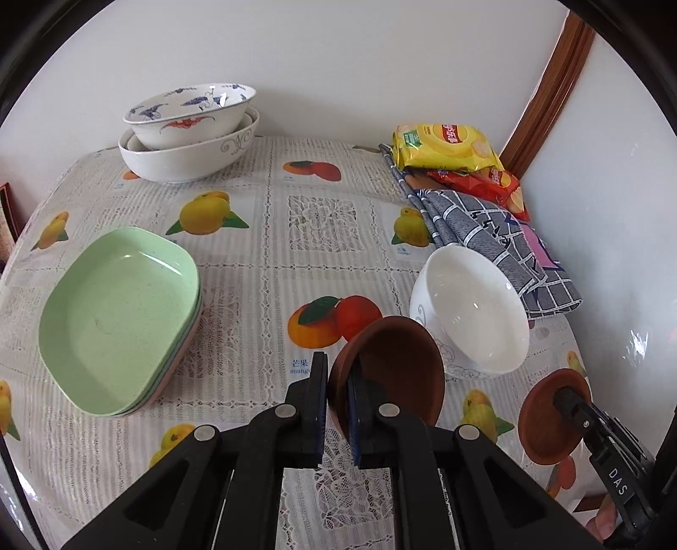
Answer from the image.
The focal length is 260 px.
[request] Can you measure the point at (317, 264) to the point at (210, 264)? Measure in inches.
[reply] Looks like 4.0in.
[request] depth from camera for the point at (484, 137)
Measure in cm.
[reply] That's 33.2cm.
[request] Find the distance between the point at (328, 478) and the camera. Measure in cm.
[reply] Its depth is about 14.8cm.
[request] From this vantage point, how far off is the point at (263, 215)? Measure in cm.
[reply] Roughly 26.2cm from the viewpoint.
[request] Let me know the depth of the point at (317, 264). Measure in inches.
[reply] Estimated at 9.7in.
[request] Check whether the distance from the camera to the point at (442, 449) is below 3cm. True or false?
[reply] False
